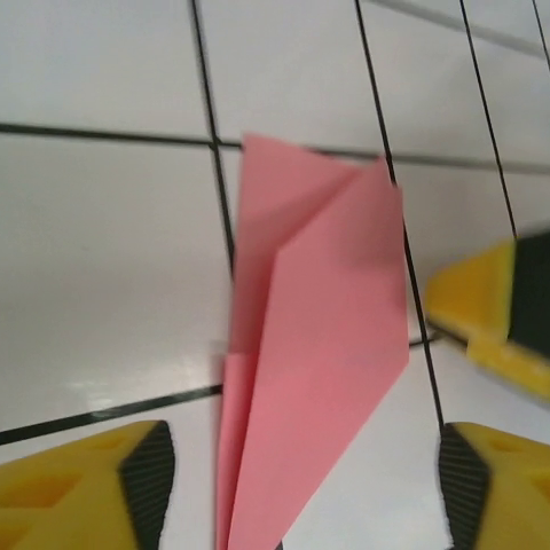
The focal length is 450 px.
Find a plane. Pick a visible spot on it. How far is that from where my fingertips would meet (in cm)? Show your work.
Where the fingertips would meet: at (306, 442), depth ≈ 9.4 cm
Plane: at (313, 367), depth ≈ 19.7 cm
Forward = object depth - fingertip depth = 19.7 - 9.4 = 10.3 cm
Right of the fingertips ≈ 0.5 cm
Down from the fingertips ≈ 0.5 cm
Distance = sqrt(forward^2 + right^2 + down^2) = sqrt(10.3^2 + 0.5^2 + 0.5^2) = 10.3 cm
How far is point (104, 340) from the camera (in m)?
0.15
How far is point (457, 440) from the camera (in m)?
0.08
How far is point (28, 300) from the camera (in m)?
0.15
